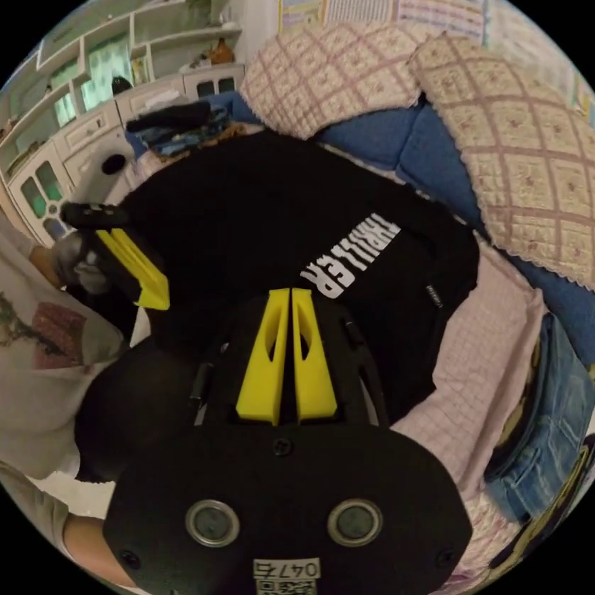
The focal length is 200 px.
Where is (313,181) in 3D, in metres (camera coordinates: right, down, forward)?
(0.047, -0.335, 0.520)

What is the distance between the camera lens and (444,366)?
283mm

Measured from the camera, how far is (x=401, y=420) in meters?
0.246

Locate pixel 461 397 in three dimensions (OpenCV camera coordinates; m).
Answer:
(0.284, 0.174, 0.252)

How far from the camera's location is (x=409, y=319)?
0.319 m

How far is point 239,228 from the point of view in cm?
41.7

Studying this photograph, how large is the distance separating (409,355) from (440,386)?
83 mm

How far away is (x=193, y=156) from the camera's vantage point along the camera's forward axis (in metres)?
0.637

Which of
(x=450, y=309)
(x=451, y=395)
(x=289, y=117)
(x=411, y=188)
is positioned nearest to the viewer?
(x=451, y=395)

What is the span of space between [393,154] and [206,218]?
0.676 m

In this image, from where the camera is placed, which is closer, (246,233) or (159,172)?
(246,233)

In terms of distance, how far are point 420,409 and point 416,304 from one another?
0.602 ft

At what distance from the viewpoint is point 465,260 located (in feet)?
1.258

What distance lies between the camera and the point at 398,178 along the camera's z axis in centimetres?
60.5

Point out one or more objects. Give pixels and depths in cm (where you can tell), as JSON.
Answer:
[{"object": "cushions", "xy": [523, 161]}, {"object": "pink cover", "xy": [480, 374]}, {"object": "t-shirt", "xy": [274, 224], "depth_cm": 42.3}]

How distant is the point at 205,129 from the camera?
71.7 cm

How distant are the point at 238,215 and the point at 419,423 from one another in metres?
0.547

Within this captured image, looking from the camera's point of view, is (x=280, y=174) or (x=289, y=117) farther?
(x=289, y=117)
